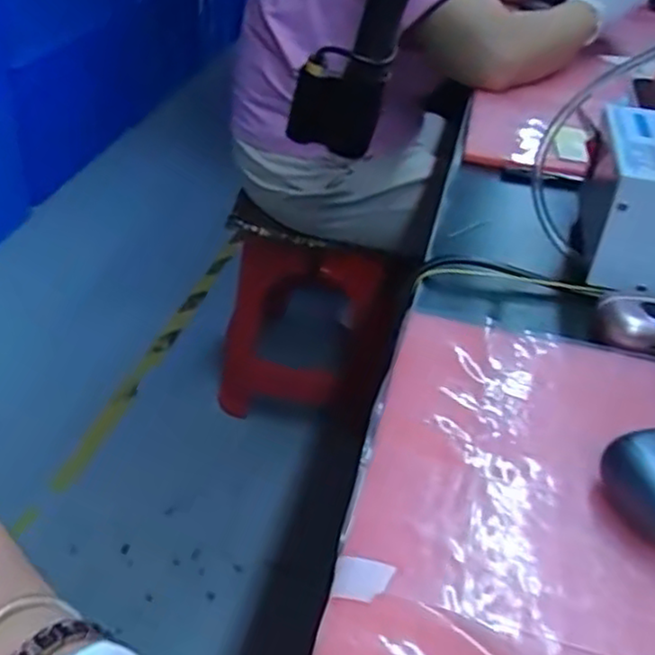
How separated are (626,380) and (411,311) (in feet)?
0.432

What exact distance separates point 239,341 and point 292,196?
1.543ft

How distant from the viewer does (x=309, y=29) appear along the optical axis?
35.26 inches

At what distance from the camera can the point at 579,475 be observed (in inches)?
13.47

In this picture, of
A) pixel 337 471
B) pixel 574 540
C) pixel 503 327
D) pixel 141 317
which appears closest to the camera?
pixel 574 540

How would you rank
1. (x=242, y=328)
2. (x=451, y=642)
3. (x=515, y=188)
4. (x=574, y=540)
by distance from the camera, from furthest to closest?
(x=242, y=328) > (x=515, y=188) > (x=574, y=540) > (x=451, y=642)

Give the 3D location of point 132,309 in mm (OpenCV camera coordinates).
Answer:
(-468, -43, 1688)

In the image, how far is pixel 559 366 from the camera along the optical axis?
1.333ft

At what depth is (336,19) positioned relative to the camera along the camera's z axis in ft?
2.863

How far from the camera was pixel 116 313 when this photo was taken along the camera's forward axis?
1691 millimetres

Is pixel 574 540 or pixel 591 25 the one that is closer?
pixel 574 540

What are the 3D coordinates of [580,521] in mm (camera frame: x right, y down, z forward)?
(116, 89, 324)

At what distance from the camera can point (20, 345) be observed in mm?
1634

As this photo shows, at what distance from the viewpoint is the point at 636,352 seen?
42.1 centimetres

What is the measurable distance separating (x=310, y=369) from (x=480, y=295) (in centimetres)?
87.3

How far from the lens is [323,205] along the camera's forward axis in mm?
1027

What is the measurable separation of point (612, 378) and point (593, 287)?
0.293ft

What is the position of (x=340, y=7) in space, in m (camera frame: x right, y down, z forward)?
(0.016, -0.401, 0.862)

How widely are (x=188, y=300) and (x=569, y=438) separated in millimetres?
1343

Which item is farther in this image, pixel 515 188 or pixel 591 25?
pixel 591 25

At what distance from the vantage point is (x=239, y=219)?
3.646 feet

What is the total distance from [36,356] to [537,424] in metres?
1.484

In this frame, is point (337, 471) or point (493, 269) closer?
point (493, 269)
